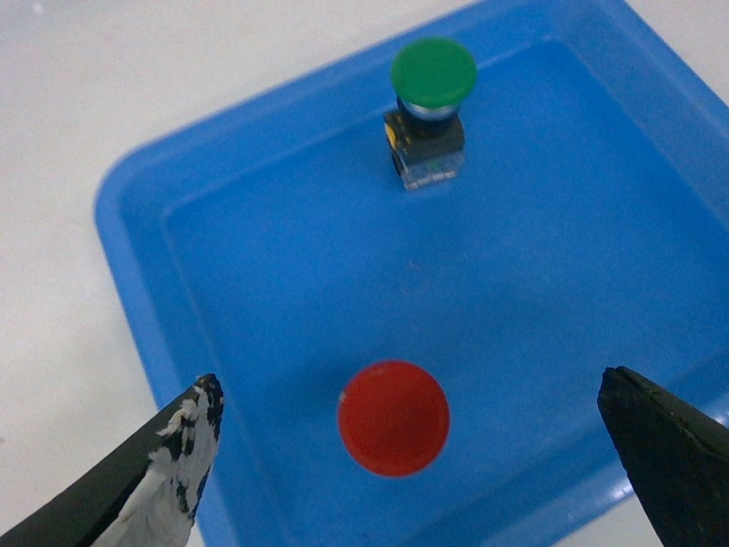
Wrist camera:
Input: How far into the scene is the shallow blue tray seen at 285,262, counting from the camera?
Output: ~26.0 centimeters
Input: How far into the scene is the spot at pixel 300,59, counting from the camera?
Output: ~31.2 centimeters
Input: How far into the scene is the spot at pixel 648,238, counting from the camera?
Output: ~25.7 centimeters
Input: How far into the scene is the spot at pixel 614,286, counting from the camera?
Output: ~24.9 centimeters
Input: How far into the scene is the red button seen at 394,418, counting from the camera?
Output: ~15.9 centimeters
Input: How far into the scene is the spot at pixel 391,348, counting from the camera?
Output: ~24.1 centimeters
